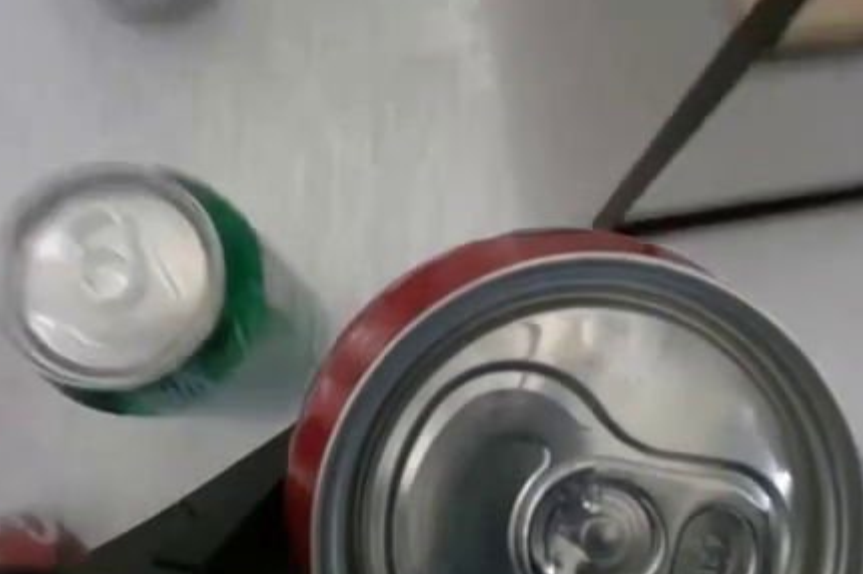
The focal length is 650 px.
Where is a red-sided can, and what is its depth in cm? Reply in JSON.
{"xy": [21, 541], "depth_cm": 21.7}
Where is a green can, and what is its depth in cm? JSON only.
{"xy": [157, 311], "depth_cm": 15.6}
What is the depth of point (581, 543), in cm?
6.6
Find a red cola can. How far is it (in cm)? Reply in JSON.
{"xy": [581, 495], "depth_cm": 6.6}
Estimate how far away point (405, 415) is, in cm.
6.9
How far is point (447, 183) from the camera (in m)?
0.29
